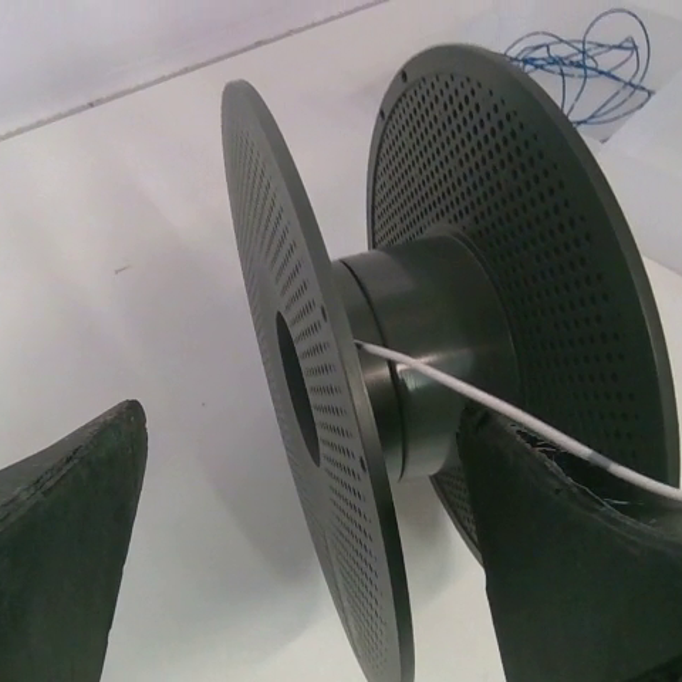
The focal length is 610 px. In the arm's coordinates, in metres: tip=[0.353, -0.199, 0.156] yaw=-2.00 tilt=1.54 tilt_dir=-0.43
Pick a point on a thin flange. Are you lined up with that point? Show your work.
Thin flange: pixel (483, 169)
Spot straight below the gripper: (313, 591)
Offset right in the picture ≈ 0.050 m
Offset up in the picture ≈ 0.060 m
Picture right, in the arm's axes = (cos(yaw), sin(yaw)) = (cos(-2.00), sin(-2.00)) = (-0.416, -0.909)
Picture up, in the arm's axes = (-sin(yaw), cos(yaw)) = (0.909, -0.416)
Move = offset right · picture right + offset up · picture up = 0.050 · (-0.416, -0.909) + 0.060 · (0.909, -0.416) = (0.034, -0.070) m
New position = tip + move = (0.353, -0.199) + (0.034, -0.070) = (0.387, -0.269) m
Length of the move = √(0.034² + (-0.070)²) = 0.078 m
Lined up (within 0.02 m)? 0.078 ≥ 0.02, so no
